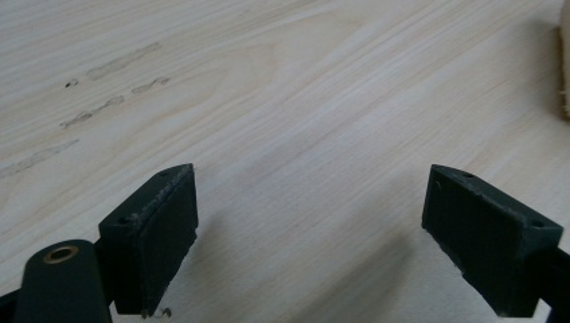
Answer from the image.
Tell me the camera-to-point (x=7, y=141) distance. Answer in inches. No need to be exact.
approx. 5 inches

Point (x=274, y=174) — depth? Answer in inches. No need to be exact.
approx. 5 inches

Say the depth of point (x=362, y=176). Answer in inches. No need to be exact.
approx. 5 inches

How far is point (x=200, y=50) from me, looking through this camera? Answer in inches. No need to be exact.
approx. 6 inches

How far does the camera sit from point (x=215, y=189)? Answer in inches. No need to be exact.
approx. 5 inches

